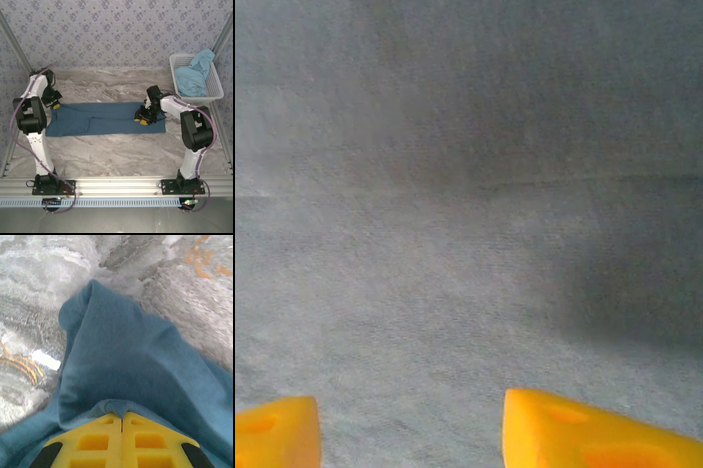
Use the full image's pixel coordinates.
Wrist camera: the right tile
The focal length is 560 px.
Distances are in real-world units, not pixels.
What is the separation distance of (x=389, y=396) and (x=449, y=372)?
0.96 inches

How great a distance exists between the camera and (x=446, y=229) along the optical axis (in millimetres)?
117

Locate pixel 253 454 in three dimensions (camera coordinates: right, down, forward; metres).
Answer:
(-0.027, 0.028, 0.069)

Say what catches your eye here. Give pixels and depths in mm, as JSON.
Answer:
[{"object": "flat cloth", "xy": [403, 123], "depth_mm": 109}]

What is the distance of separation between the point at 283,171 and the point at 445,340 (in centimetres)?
5.6

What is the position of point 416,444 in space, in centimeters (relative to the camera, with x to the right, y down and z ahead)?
(-1.5, 5.9, 15.7)

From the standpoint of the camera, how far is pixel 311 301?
147 mm

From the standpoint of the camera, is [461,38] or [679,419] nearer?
[461,38]

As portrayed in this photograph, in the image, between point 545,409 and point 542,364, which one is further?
point 542,364

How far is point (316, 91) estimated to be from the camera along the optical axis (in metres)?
0.113

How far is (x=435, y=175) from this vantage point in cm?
11.2

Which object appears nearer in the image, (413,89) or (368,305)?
(413,89)

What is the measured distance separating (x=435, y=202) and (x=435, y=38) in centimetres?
3.3

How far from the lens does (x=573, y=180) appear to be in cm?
10.1

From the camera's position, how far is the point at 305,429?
8.3 centimetres

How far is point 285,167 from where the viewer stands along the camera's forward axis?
127 mm

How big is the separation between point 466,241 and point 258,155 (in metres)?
0.056

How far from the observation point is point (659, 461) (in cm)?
7.4
